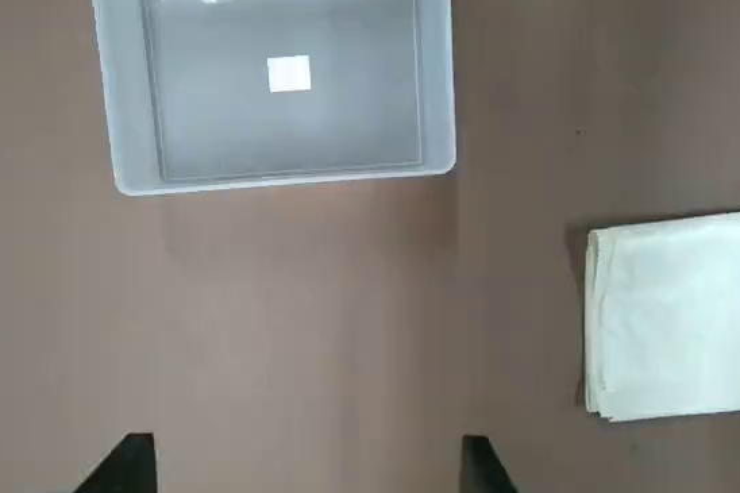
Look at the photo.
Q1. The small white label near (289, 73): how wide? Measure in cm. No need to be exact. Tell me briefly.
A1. For the small white label near (289, 73), the width is 4 centimetres.

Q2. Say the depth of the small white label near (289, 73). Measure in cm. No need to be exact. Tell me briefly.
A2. The small white label near (289, 73) is at a depth of 58 centimetres.

